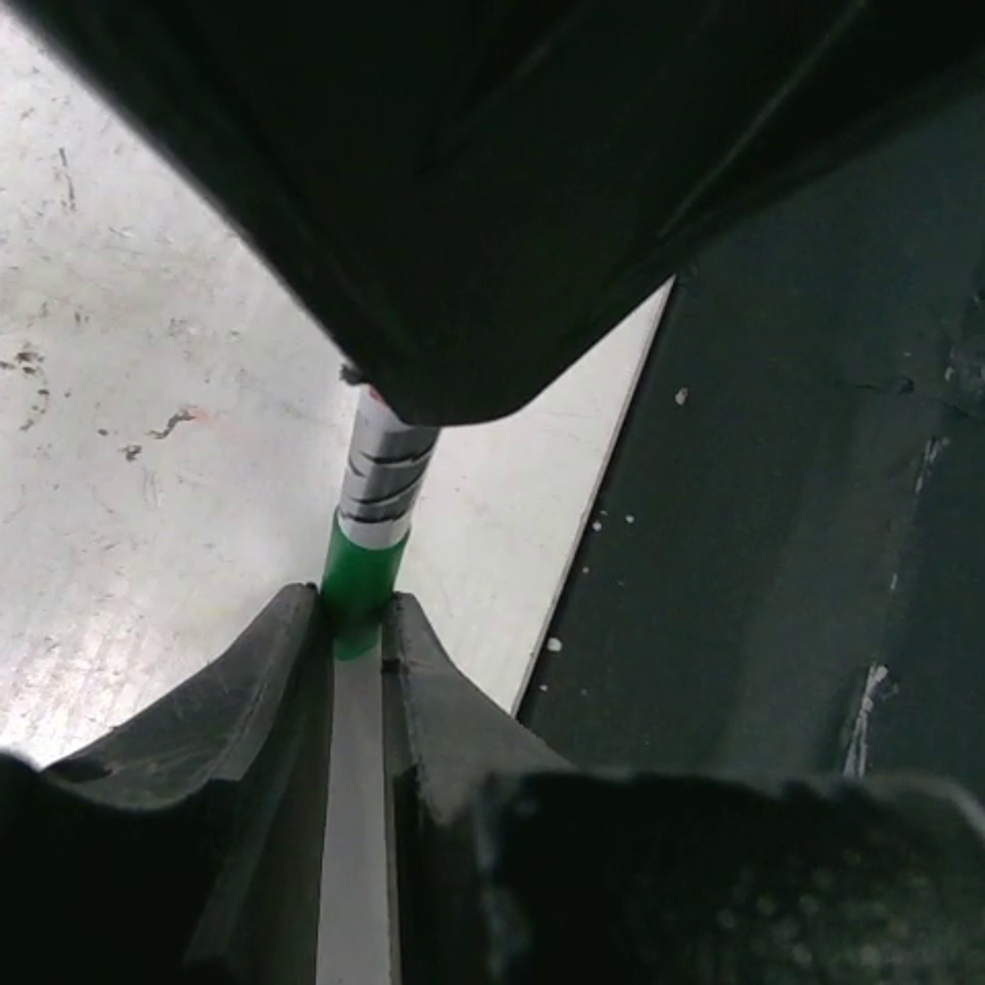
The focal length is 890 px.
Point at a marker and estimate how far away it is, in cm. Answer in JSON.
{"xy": [390, 450], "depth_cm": 9.9}
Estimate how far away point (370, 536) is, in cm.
12.1
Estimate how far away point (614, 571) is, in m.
0.169
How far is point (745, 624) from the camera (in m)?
0.170
